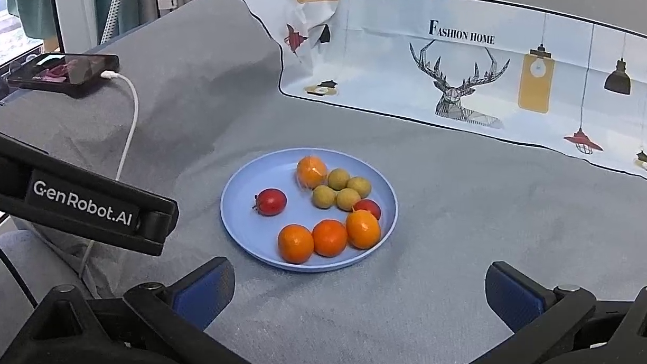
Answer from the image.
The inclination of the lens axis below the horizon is 39 deg.
